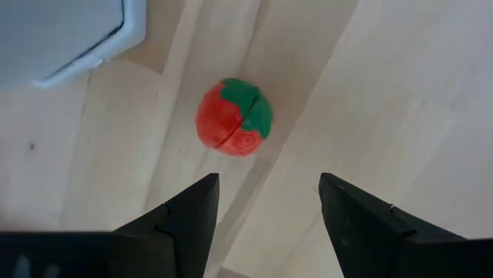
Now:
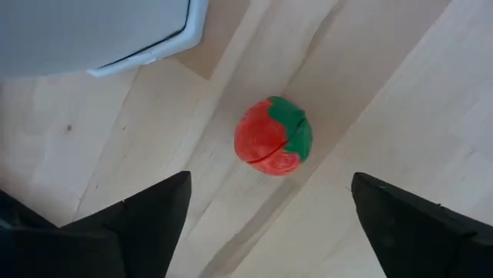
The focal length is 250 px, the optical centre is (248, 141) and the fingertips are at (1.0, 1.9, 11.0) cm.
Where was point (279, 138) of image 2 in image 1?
[234, 118]
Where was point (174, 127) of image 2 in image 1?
[138, 127]
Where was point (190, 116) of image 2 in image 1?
[152, 114]
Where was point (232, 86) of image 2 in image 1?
[187, 76]
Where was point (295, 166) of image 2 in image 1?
[258, 143]
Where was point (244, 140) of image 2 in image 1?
[203, 127]
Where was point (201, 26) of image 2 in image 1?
[143, 20]
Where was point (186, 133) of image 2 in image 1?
[152, 131]
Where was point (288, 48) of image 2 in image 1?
[234, 30]
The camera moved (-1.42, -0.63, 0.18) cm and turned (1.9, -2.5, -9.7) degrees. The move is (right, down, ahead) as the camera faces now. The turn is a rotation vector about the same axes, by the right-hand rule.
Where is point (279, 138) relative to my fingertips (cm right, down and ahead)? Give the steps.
Match in image 1: (234, 118)
Lens distortion: small
Without the rotation = (234, 118) rotated by (-1.9, 2.5, 9.7) degrees = (248, 125)
Disparity in x = 248 - 279 = -31 px
Pixels from centre = 248 - 248 = 0 px
Depth = (focal length · move right - pixels from centre · move ahead) / disparity = (250 · (-1.42) - 0 · 0.18) / (-31) = (-355 - 0) / (-31) = -355 / (-31) = 11.5 cm
Right of the camera = (x - centre x) · depth / focal length = (279 - 248) · 11.5 / 250 = 1.4 cm
Down from the camera = (y - centre y) · depth / focal length = (138 - 141) · 11.5 / 250 = -0.1 cm
Offset = (right, down, depth) - fingertips = (1.4, -0.1, 11.5) - (1.0, 1.9, 11.0) = (0.4, -2.0, 0.5) cm
Between the fingers? maybe
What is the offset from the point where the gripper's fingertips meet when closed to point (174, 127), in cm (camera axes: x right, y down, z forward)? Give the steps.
Match in image 1: (138, 127)
Lens distortion: small
Without the rotation = (138, 127) rotated by (-1.9, 2.5, 9.7) degrees = (154, 118)
Disparity in x = 154 - 174 = -20 px
Pixels from centre = 154 - 248 = -94 px
Depth = (focal length · move right - pixels from centre · move ahead) / disparity = (250 · (-1.42) - (-94) · 0.18) / (-20) = (-355 - (-16.92)) / (-20) = -338.08 / (-20) = 16.9 cm
Right of the camera = (x - centre x) · depth / focal length = (174 - 248) · 16.9 / 250 = -5.0 cm
Down from the camera = (y - centre y) · depth / focal length = (127 - 141) · 16.9 / 250 = -0.9 cm
Offset = (right, down, depth) - fingertips = (-5.0, -0.9, 16.9) - (1.0, 1.9, 11.0) = (-6.0, -2.8, 5.9) cm
Between the fingers? no
